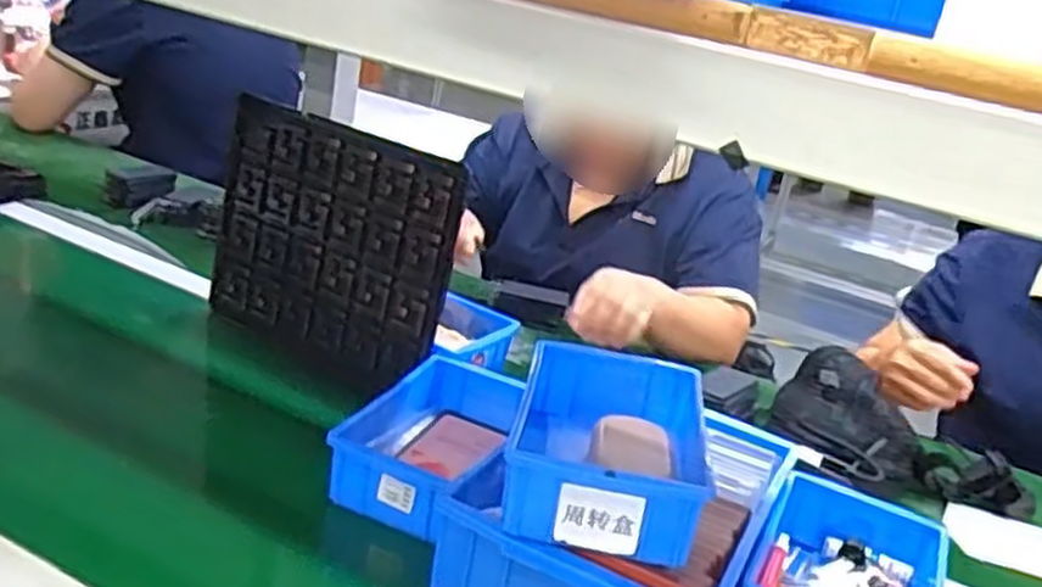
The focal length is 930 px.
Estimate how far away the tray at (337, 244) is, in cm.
95.5
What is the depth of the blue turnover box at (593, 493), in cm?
67.9
